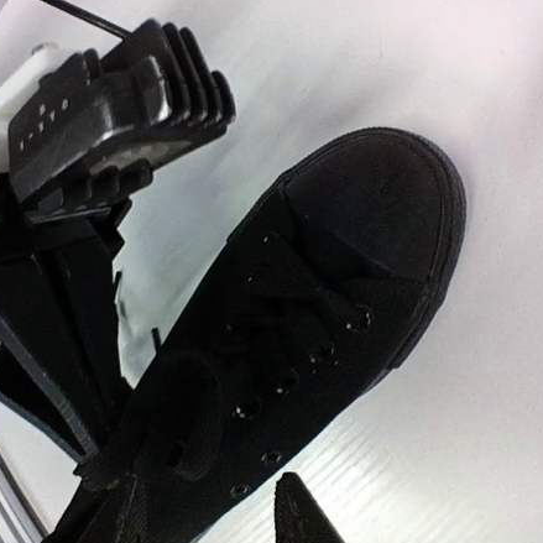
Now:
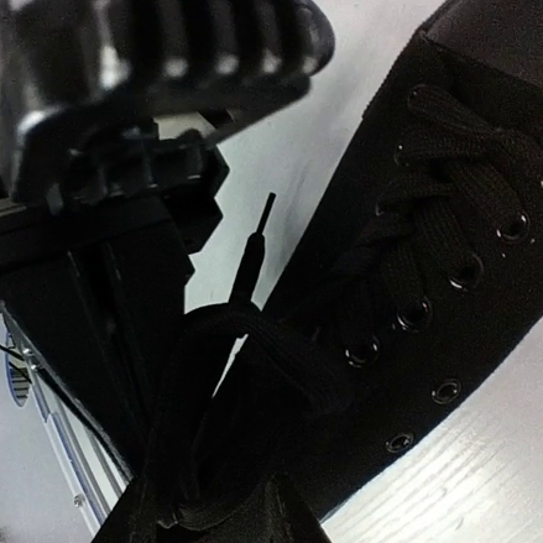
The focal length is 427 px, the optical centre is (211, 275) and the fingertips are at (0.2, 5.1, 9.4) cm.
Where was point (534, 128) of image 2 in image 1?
[346, 283]
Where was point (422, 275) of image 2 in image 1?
[254, 382]
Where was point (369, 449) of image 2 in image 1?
[218, 495]
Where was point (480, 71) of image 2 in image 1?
[316, 228]
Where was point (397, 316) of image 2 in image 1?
[236, 407]
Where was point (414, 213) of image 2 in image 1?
[253, 335]
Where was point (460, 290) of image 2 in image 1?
[282, 393]
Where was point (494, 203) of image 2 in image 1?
[310, 337]
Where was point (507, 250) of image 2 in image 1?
[317, 368]
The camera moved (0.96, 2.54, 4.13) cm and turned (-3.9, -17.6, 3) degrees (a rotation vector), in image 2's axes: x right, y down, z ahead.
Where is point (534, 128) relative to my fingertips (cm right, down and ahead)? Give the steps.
In image 1: (346, 283)
Lens distortion: too large to triangulate
Depth ~ 7.6 cm
Right of the camera ~ 7.6 cm
Down from the camera ~ -3.4 cm
From the fingertips = (right, down, depth) - fingertips = (7.6, -3.4, 7.6) - (0.2, 5.1, 9.4) = (7.4, -8.5, -1.8) cm
Between the fingers? no
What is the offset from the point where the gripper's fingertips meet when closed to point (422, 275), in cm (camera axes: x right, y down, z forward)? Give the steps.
In image 1: (254, 382)
Lens distortion: noticeable, but triangulation still works here
Corrected for the turn = (254, 382) rotated by (3.9, 17.6, -3) degrees = (399, 353)
Shift in y = 353 - 275 = 78 px
Pixels from centre = 353 - 275 = 78 px
Depth = (focal length * move down - pixels from centre * move ahead) / shift = (427 * 2.54 - 78 * 4.13) / 78 = (1084.58 - 322.14) / 78 = 762.44 / 78 = 9.8 cm
Right of the camera ~ 5.2 cm
Down from the camera ~ 0.0 cm
From the fingertips = (right, down, depth) - fingertips = (5.2, 0.0, 9.8) - (0.2, 5.1, 9.4) = (5.0, -5.1, 0.4) cm
Between the fingers? no
